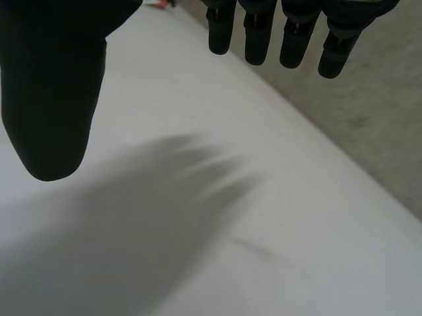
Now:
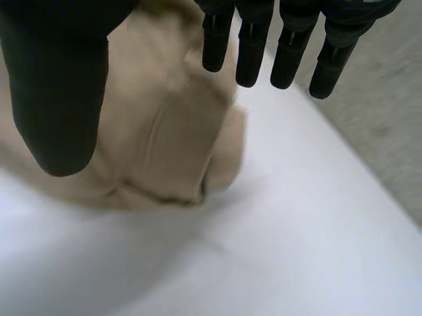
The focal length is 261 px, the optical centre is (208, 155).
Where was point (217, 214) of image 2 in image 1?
[248, 216]
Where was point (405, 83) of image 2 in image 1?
[374, 75]
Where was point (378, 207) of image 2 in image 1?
[370, 194]
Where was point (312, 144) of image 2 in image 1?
[301, 140]
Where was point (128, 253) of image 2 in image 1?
[172, 273]
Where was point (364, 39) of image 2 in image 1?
hidden
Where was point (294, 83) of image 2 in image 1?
[268, 85]
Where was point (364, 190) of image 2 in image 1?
[355, 179]
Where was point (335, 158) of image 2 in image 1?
[323, 152]
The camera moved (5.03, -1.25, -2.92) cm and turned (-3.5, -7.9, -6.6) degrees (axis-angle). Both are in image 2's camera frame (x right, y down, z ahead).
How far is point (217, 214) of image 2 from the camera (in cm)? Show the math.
Same point in image 1: (248, 216)
Lens distortion: small
Corrected for the turn = (248, 216) rotated by (3.5, 7.9, 6.6) degrees = (278, 207)
Parallax in x = 278 - 217 = 61 px
Pixels from centre = 278 - 208 = 70 px
Depth = (focal length · move right - pixels from centre · move ahead) / parallax = (261 · 5.03 - 70 · (-2.92)) / 61 = (1312.83 - (-204.4)) / 61 = 1517.23 / 61 = 24.9 cm
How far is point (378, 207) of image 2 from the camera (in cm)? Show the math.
Same point in image 1: (370, 194)
Lens distortion: small
Corrected for the turn = (370, 194) rotated by (3.5, 7.9, 6.6) degrees = (417, 203)
Parallax in x = 417 - 378 = 39 px
Pixels from centre = 417 - 208 = 209 px
Depth = (focal length · move right - pixels from centre · move ahead) / parallax = (261 · 5.03 - 209 · (-2.92)) / 39 = (1312.83 - (-610.28)) / 39 = 1923.11 / 39 = 49.3 cm
